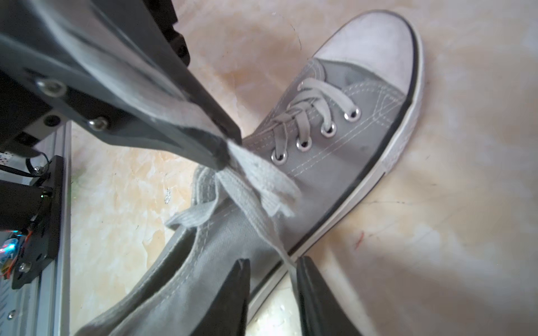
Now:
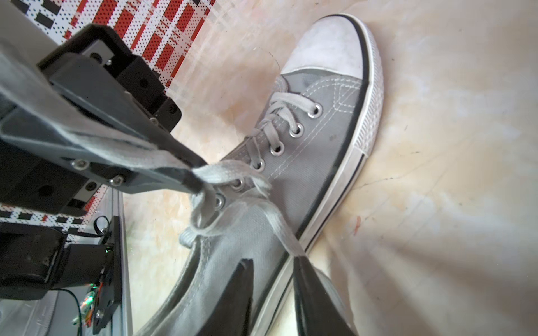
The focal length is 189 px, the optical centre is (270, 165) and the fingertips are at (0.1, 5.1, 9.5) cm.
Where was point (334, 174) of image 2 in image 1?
[355, 187]
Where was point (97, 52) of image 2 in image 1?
out of view
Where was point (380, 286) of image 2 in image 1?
[372, 303]
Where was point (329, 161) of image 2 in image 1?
[354, 172]
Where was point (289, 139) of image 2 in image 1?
[318, 136]
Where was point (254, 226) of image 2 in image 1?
[261, 223]
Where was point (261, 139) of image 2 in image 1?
[291, 128]
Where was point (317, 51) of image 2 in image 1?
[368, 47]
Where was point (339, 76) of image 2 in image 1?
[387, 85]
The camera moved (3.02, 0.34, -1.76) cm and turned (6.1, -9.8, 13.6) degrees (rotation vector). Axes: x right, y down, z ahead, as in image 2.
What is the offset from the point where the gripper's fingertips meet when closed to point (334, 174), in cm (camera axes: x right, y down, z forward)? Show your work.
Match in image 1: (355, 187)
Lens distortion: small
Without the rotation = (355, 187) rotated by (-6.1, 9.8, -13.6) degrees = (405, 184)
Disparity in x = 405 - 334 = 71 px
Pixels from centre = 405 - 270 = 135 px
Depth = (focal length · move right - pixels from centre · move ahead) / disparity = (189 · 3.02 - 135 · (-1.76)) / 71 = (570.78 - (-237.6)) / 71 = 808.38 / 71 = 11.4 cm
Right of the camera = (x - centre x) · depth / focal length = (334 - 270) · 11.4 / 189 = 3.9 cm
Down from the camera = (y - centre y) · depth / focal length = (174 - 165) · 11.4 / 189 = 0.5 cm
From the fingertips = (right, down, depth) - fingertips = (3.9, 0.5, 11.4) - (0.1, 5.1, 9.5) = (3.8, -4.6, 1.9) cm
Is that point where the fingertips would close? no
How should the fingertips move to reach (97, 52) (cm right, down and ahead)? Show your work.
Match in image 1: out of view, so can't triangulate
Depth ≈ 11.2 cm
Right of the camera ≈ -10.3 cm
Down from the camera ≈ -6.3 cm
From the fingertips = (right, down, depth) - fingertips = (-10.3, -6.3, 11.2) - (0.1, 5.1, 9.5) = (-10.4, -11.4, 1.7) cm
Is that point where the fingertips would close? no
